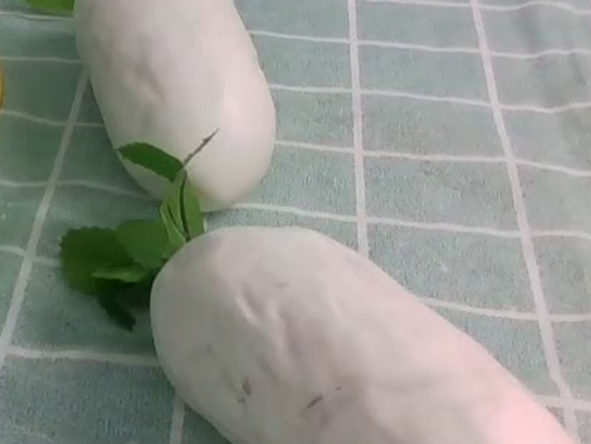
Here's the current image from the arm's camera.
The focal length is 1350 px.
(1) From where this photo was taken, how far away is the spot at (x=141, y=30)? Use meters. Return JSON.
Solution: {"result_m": 0.422}
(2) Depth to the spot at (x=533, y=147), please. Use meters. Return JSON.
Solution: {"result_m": 0.486}
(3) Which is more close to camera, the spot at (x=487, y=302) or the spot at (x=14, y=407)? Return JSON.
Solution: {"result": "spot at (x=14, y=407)"}
